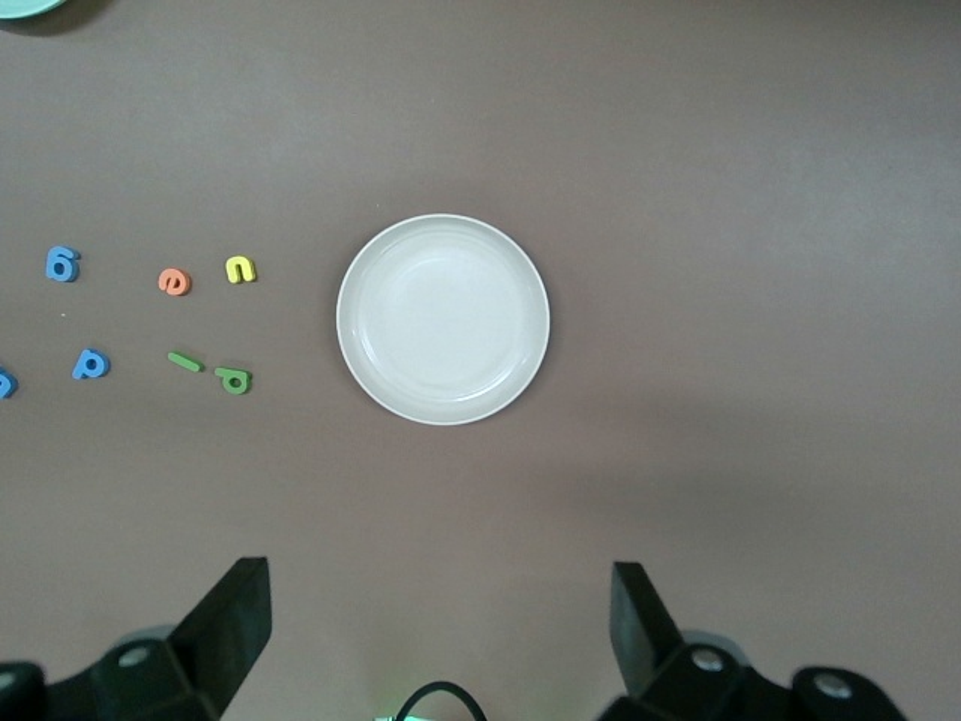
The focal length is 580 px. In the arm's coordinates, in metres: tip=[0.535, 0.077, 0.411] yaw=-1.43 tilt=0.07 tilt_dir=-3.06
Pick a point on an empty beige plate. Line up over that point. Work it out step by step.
Empty beige plate: pixel (443, 319)
Spot straight below the gripper: (470, 345)
Gap right in the picture ≈ -0.026 m
Gap up in the picture ≈ 0.026 m
Picture right, in the arm's axes = (cos(yaw), sin(yaw)) = (cos(-1.43), sin(-1.43)) = (0.140, -0.990)
Picture up, in the arm's axes = (-sin(yaw), cos(yaw)) = (0.990, 0.140)
Move = gap right × picture right + gap up × picture up = -0.026 × (0.140, -0.990) + 0.026 × (0.990, 0.140) = (0.022, 0.029) m
New position = tip + move = (0.535, 0.077) + (0.022, 0.029) = (0.557, 0.106) m
Distance to move = √(0.022² + 0.029²) = 0.036 m
Lined up already (within 0.02 m)? 0.036 ≥ 0.02, so no
